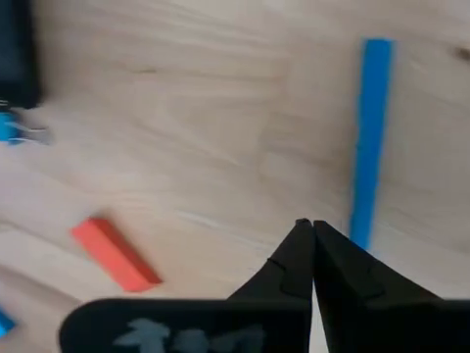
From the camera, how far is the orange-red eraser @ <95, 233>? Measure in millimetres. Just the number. 156
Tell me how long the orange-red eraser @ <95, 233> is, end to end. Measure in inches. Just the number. 1.8
